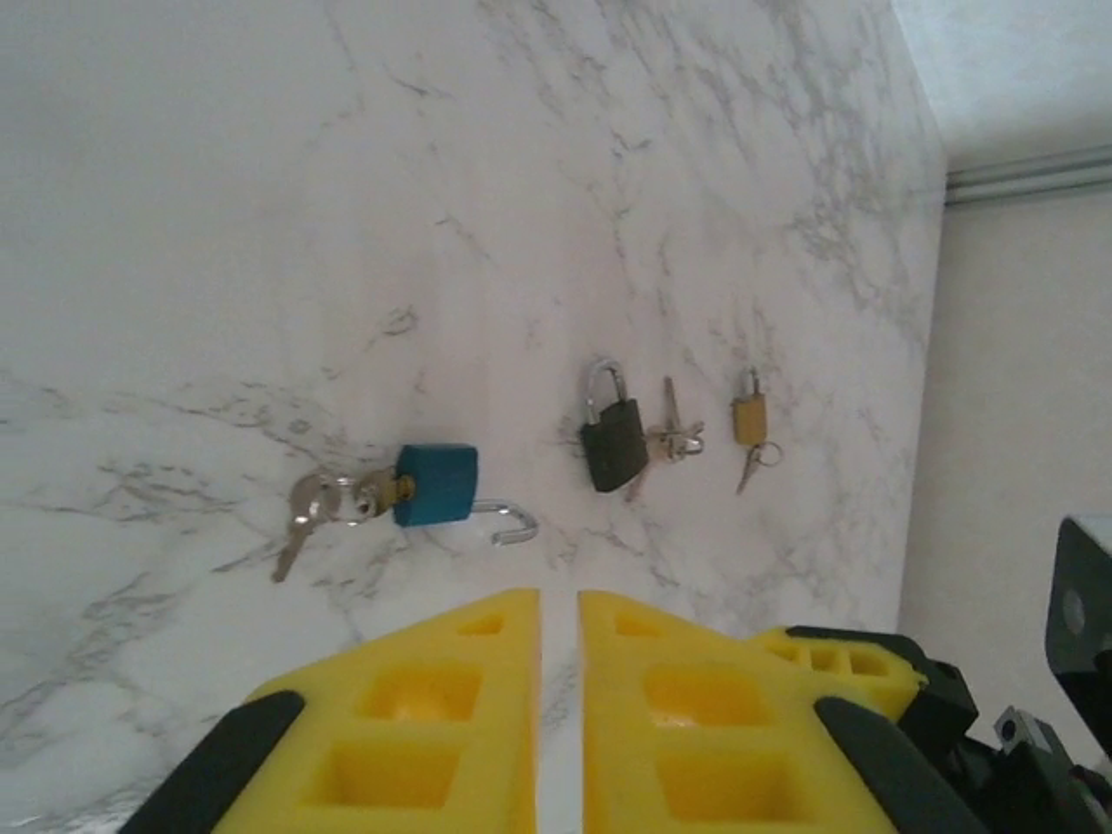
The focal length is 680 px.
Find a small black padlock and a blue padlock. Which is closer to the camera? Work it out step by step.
Small black padlock: pixel (612, 435), depth ≈ 26.9 cm
Blue padlock: pixel (442, 469), depth ≈ 20.6 cm
Comparison: 20.6 < 26.9
Answer: blue padlock
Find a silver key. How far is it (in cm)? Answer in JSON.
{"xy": [315, 496], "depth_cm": 18.6}
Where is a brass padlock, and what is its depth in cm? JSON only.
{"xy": [751, 409], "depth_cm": 37.4}
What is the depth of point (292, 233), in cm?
17.7
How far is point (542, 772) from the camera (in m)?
0.263
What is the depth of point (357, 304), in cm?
19.3
